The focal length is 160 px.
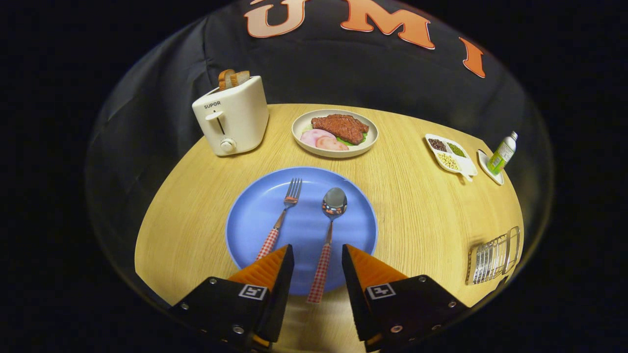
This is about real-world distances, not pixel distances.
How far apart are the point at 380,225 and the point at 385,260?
62mm

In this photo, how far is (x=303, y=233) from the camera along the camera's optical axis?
206 millimetres

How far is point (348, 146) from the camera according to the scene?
1.109 ft

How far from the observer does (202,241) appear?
19.4 centimetres

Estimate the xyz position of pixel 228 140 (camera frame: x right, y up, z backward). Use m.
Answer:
(-0.181, 0.099, -0.279)

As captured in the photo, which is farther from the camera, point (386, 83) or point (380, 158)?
point (386, 83)

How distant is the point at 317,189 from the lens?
25.1 cm

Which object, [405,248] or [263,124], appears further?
[263,124]

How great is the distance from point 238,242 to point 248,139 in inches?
9.10

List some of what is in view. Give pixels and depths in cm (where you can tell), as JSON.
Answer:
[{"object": "spoon", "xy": [328, 230], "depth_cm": 20.4}, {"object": "fork", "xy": [280, 219], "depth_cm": 21.0}, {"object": "small bottle", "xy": [503, 153]}, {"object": "white divided dish", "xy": [451, 154], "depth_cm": 30.2}, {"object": "pale plate", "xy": [335, 133], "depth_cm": 34.6}, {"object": "wire cutlery holder", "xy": [494, 256]}]

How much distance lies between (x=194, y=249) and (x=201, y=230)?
44 millimetres

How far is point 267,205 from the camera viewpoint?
0.230 m

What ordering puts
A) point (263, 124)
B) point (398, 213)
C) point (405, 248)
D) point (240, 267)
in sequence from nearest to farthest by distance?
point (240, 267) < point (405, 248) < point (398, 213) < point (263, 124)

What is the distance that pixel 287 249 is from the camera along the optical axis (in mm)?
138

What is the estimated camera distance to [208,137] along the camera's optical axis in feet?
0.893

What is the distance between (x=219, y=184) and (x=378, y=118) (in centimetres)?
47.7

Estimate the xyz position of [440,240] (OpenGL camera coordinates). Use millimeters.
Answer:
(200, -108, -188)

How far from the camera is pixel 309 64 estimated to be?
44.7 centimetres
